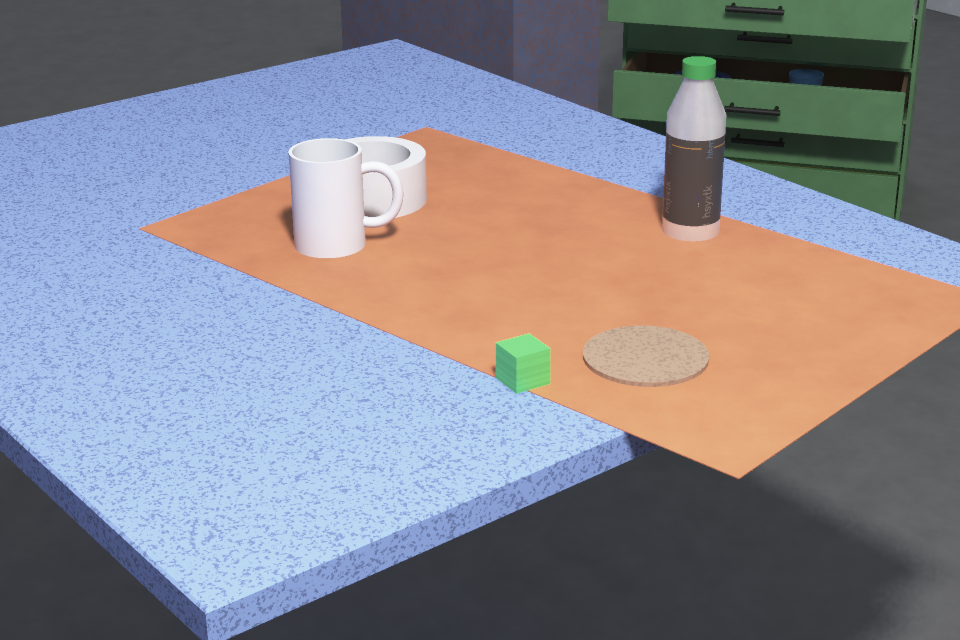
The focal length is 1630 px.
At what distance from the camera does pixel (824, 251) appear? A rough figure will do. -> 1.5 m.
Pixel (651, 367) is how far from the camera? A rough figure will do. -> It's 1.3 m away.
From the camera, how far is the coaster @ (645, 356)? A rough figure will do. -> It's roughly 1.3 m from the lens.
